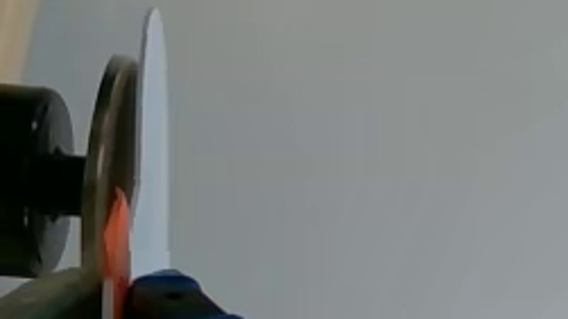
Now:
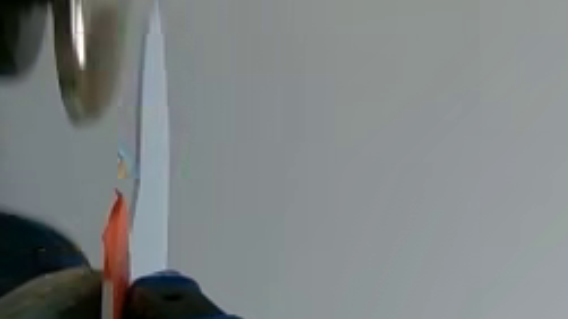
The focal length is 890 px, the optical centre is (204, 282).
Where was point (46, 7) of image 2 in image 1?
[71, 217]
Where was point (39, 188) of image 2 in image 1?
out of view
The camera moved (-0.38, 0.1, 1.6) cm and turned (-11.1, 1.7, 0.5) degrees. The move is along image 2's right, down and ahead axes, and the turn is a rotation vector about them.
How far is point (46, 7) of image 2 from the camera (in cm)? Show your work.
Match in image 1: (71, 217)
Lens distortion: small
Without the rotation = (71, 217) rotated by (11.1, -1.7, -0.5) degrees = (37, 39)
Disparity in y = 39 - 7 = 32 px
Pixels from centre = 39 - 282 = -243 px
Depth = (focal length * move down - pixels from centre * move ahead) / disparity = (890 * 0.1 - (-243) * 1.6) / 32 = (89 - (-388.8)) / 32 = 477.8 / 32 = 14.9 cm
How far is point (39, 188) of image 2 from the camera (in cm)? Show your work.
Match in image 1: out of view, so can't triangulate
Depth by eye ~ 85.9 cm
